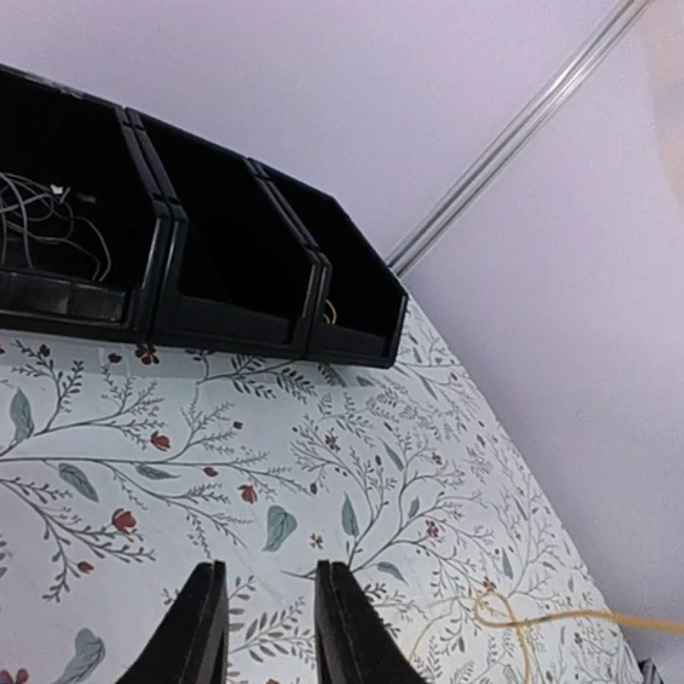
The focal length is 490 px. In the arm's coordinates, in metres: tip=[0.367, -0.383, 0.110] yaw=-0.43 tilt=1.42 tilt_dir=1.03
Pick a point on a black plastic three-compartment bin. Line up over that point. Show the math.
Black plastic three-compartment bin: at (241, 260)
Spot straight below the gripper: (98, 663)
Gap right in the image ~ 0.025 m
Gap up in the image ~ 0.290 m
Image right, in the arm's axes = (cos(yaw), sin(yaw)) = (cos(-0.43), sin(-0.43)) = (0.909, -0.417)
Image up, in the arm's axes = (-sin(yaw), cos(yaw)) = (0.417, 0.909)
Move = gap right * image right + gap up * image up = 0.025 * (0.909, -0.417) + 0.290 * (0.417, 0.909) = (0.144, 0.253) m
Target = tip + move = (0.367, -0.383) + (0.144, 0.253) = (0.511, -0.130) m
Length of the move = sqrt(0.144**2 + 0.253**2) = 0.291 m
Already lined up (within 0.02 m)? 0.291 >= 0.02, so no
